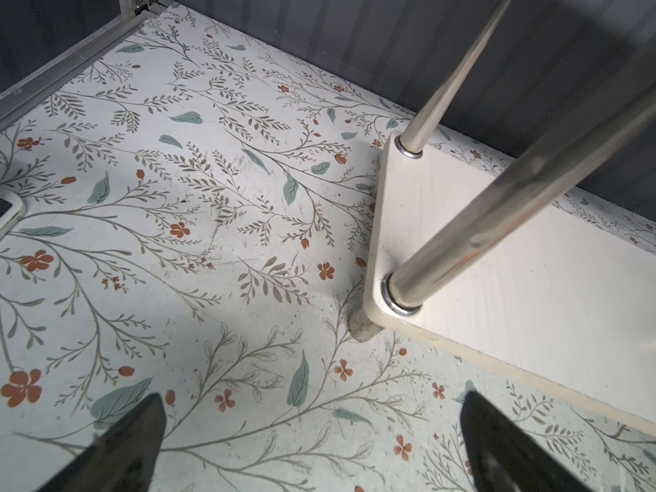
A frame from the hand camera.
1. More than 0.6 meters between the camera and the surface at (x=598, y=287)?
no
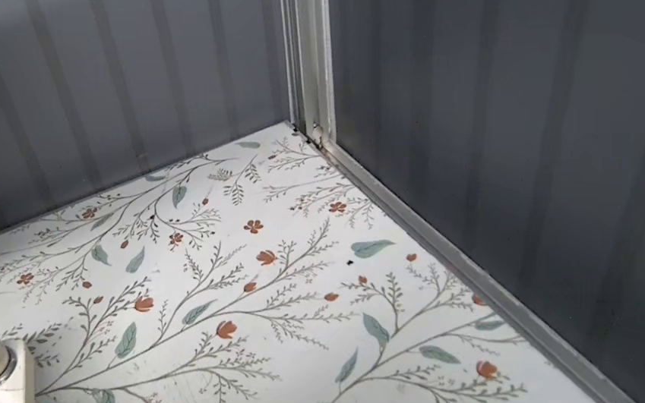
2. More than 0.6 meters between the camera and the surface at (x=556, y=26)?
no
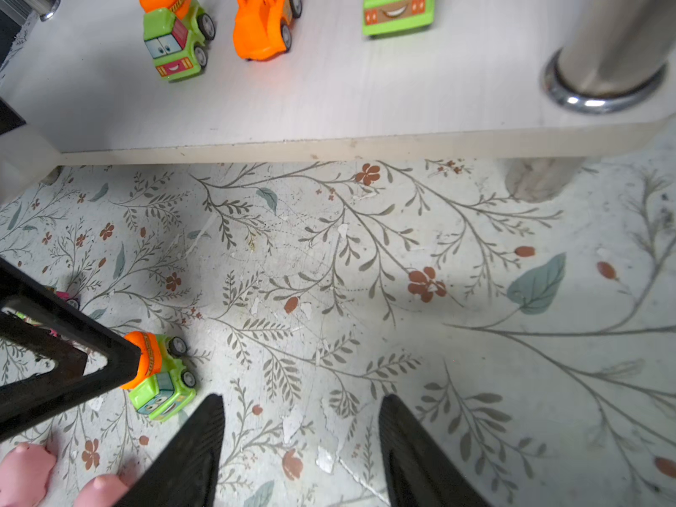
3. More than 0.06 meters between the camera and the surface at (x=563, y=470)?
yes
